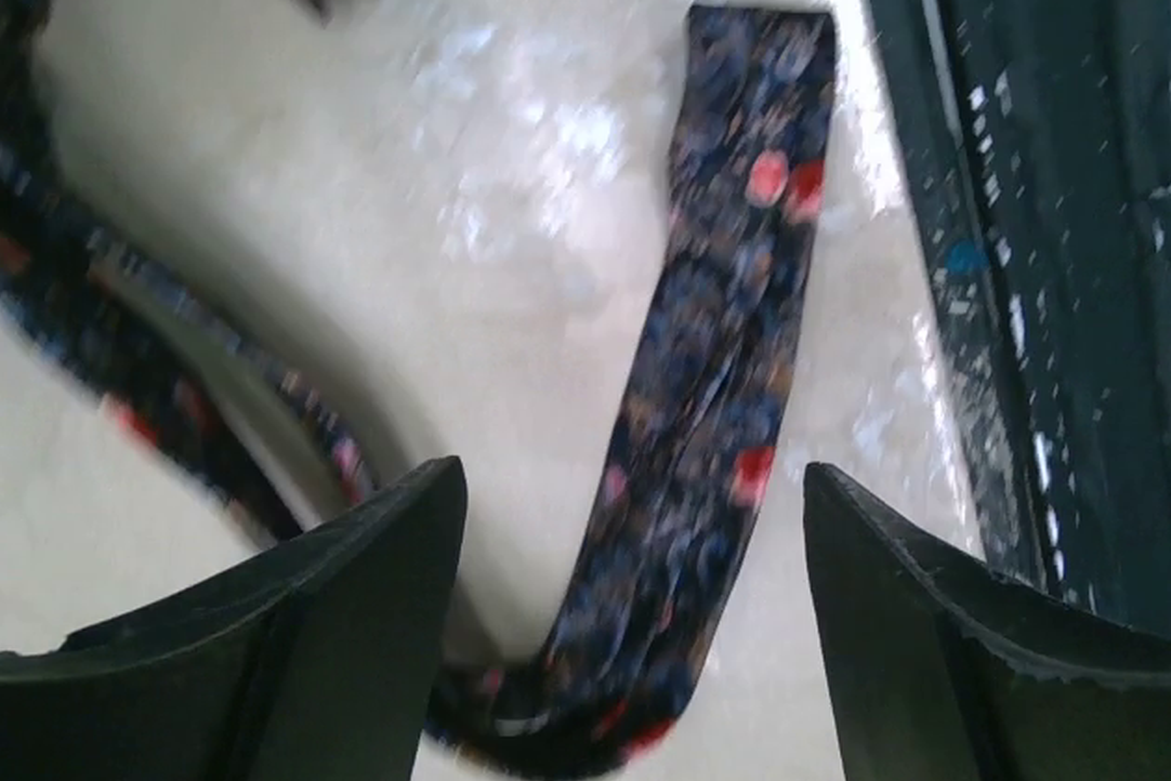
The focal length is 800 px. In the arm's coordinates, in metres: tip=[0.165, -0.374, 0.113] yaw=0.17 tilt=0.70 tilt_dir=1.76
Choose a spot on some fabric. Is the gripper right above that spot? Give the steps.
Fabric: at (554, 714)
Going straight down, the gripper lands at: (651, 378)
Offset right in the picture ≈ -0.029 m
Offset up in the picture ≈ -0.107 m
Picture right, in the arm's axes = (cos(yaw), sin(yaw)) = (cos(0.17), sin(0.17)) = (0.986, 0.169)
Picture up, in the arm's axes = (-sin(yaw), cos(yaw)) = (-0.169, 0.986)
Move = offset right × picture right + offset up × picture up = -0.029 × (0.986, 0.169) + (-0.107) × (-0.169, 0.986) = (-0.011, -0.110) m
Target = tip + move = (0.165, -0.374) + (-0.011, -0.110) = (0.154, -0.484) m
Distance to move = √((-0.011)² + (-0.110)²) = 0.111 m
Lined up (within 0.02 m)? 0.111 ≥ 0.02, so no
